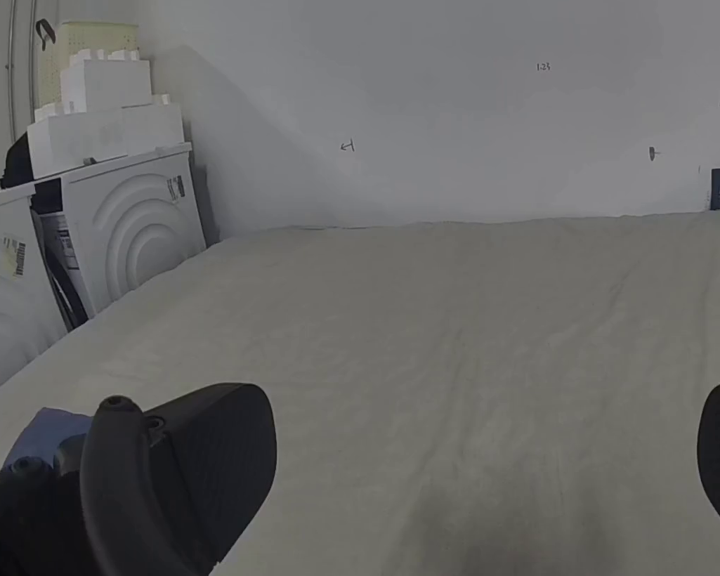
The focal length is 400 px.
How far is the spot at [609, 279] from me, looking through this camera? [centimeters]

63.8 centimeters

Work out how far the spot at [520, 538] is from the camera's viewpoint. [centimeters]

29.4 centimeters

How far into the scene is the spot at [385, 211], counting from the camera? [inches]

51.5 inches

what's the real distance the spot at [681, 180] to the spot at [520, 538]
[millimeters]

1192 millimeters

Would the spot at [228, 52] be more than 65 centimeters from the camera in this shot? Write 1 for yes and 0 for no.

1

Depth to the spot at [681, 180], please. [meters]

0.918 meters

